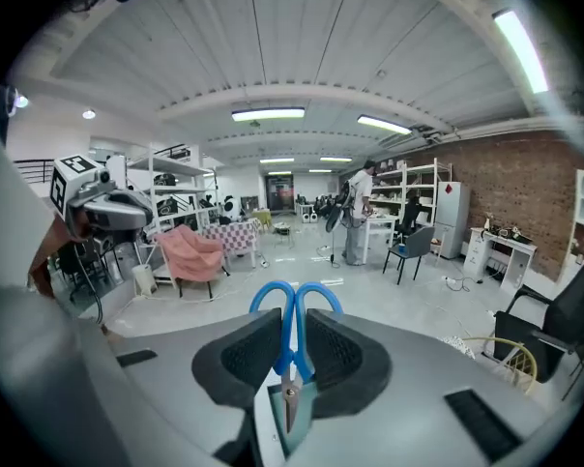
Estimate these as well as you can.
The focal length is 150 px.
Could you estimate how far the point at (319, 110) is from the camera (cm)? roughly 335.6 cm
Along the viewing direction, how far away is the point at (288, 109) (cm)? roughly 262.5 cm
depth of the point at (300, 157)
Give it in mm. roughly 6843 mm
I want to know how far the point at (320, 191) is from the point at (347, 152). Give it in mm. roughly 2470 mm
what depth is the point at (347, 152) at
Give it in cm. roughly 660.7 cm
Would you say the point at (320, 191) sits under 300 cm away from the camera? no
